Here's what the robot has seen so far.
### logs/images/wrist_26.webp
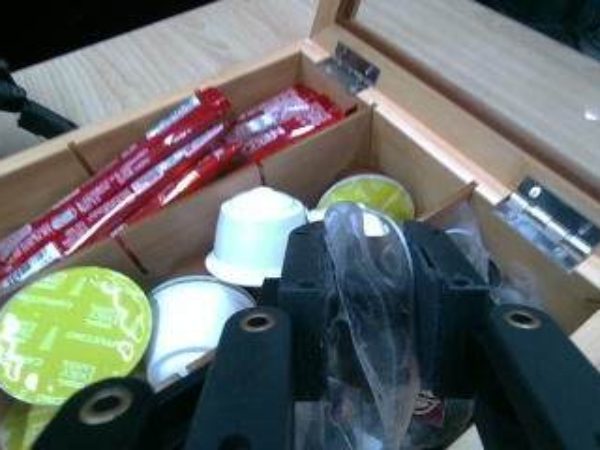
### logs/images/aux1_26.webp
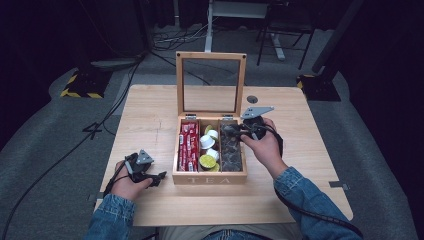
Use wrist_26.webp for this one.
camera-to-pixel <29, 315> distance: 0.157 m
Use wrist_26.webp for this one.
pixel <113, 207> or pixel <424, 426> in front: pixel <424, 426>
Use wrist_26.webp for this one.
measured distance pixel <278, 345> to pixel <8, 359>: 0.132 m
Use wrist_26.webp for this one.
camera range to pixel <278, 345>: 0.064 m
